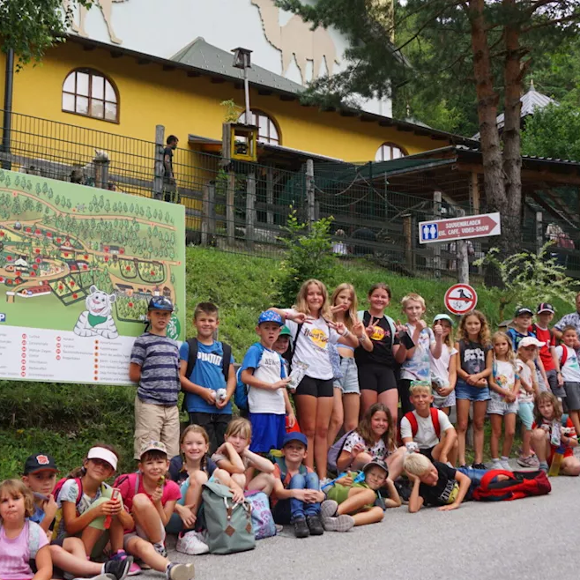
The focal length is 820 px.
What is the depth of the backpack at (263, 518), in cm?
613.7
